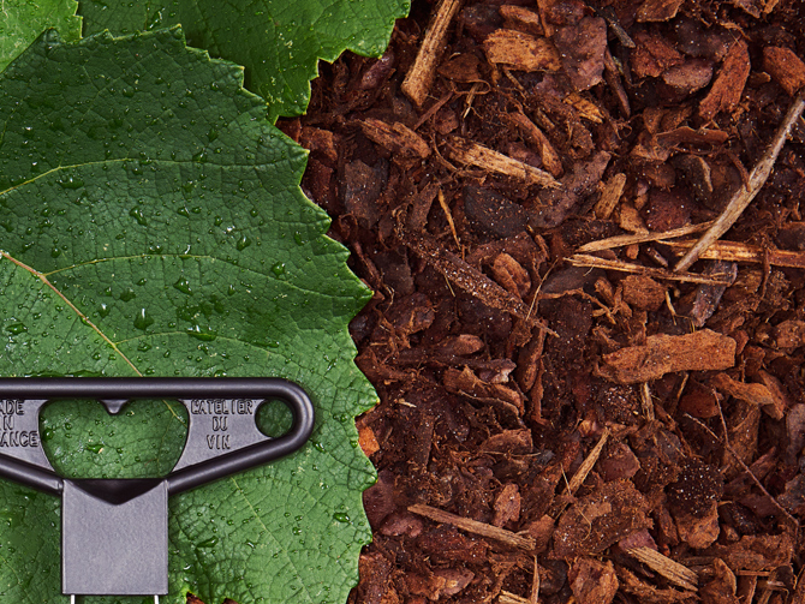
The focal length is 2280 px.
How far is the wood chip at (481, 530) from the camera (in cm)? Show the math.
Edges: (408, 508), (535, 548)
Actual size ≈ 3.2 cm
Apparent size = sqrt((535 - 408)^2 + (548 - 508)^2) = 133 px
Distance = focal length * actual size / apparent size = 2280 * 3.2 / 133 = 54.9 cm
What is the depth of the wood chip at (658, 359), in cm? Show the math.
Edges: (598, 368), (735, 346)
Actual size ≈ 3.3 cm
Apparent size = sqrt((735 - 598)^2 + (368 - 346)^2) = 139 px
Distance = focal length * actual size / apparent size = 2280 * 3.3 / 139 = 54.1 cm
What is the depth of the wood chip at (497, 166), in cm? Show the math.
Edges: (446, 146), (560, 182)
Actual size ≈ 2.8 cm
Apparent size = sqrt((560 - 446)^2 + (182 - 146)^2) = 120 px
Distance = focal length * actual size / apparent size = 2280 * 2.8 / 120 = 53.2 cm
